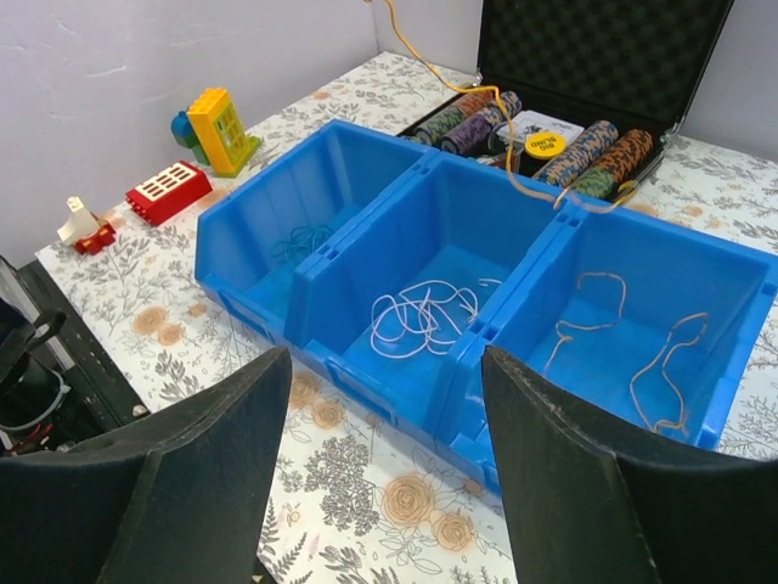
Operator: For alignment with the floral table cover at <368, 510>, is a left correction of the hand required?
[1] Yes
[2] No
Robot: 1
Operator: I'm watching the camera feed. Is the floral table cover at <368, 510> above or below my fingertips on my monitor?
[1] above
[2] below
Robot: 2
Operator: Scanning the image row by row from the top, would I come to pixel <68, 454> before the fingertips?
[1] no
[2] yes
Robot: 1
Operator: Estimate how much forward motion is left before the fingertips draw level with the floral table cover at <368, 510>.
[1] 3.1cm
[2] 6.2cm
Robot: 1
